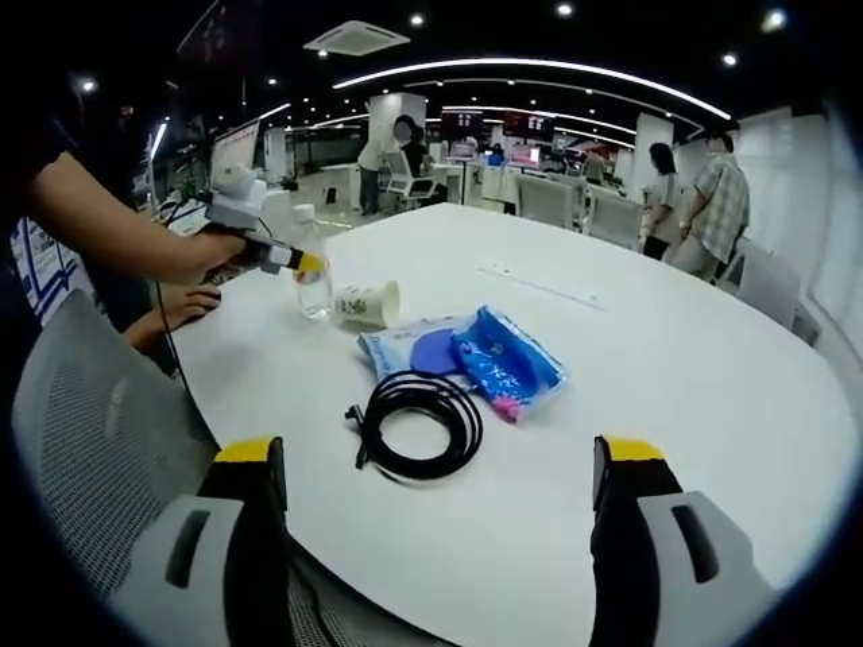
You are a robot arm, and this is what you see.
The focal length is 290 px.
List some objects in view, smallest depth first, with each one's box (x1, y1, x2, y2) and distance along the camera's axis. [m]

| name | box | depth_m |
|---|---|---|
| coiled black cable | [345, 371, 483, 480] | 0.300 |
| blue plastic packet | [450, 306, 568, 422] | 0.327 |
| paper cup | [334, 280, 400, 328] | 0.382 |
| clear plastic bottle | [290, 204, 333, 319] | 0.407 |
| gray mesh chair | [515, 174, 574, 229] | 1.492 |
| gray mesh chair | [583, 187, 641, 249] | 1.874 |
| gray mesh chair | [386, 152, 437, 210] | 3.092 |

